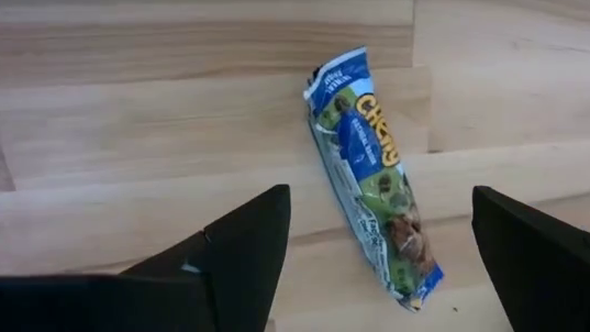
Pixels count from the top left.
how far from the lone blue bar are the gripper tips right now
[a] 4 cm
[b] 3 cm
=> [a] 4 cm
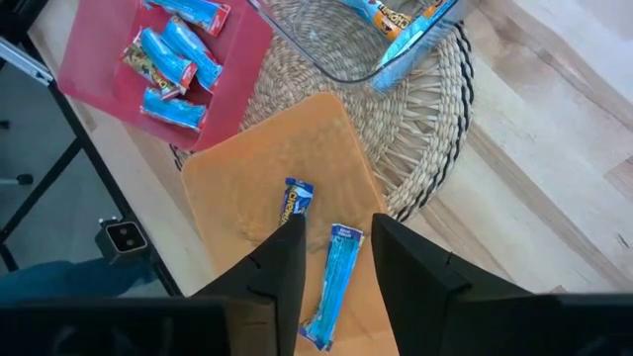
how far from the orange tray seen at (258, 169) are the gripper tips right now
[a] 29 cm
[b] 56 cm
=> [a] 29 cm
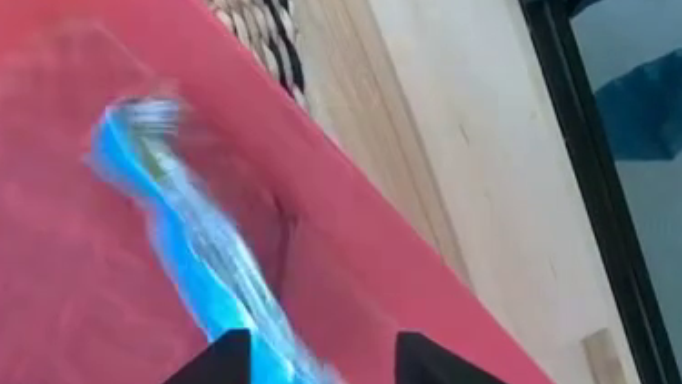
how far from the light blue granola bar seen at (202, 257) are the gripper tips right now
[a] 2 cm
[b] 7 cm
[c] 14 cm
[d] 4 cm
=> [b] 7 cm
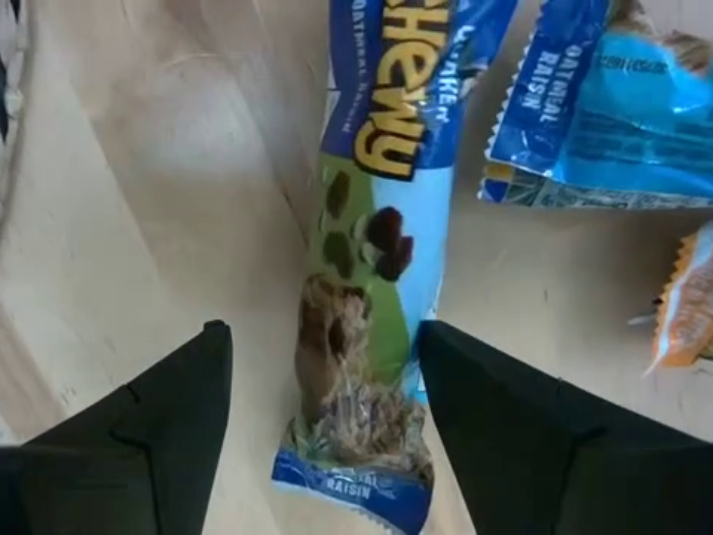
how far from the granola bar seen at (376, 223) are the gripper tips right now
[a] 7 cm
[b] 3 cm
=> [b] 3 cm
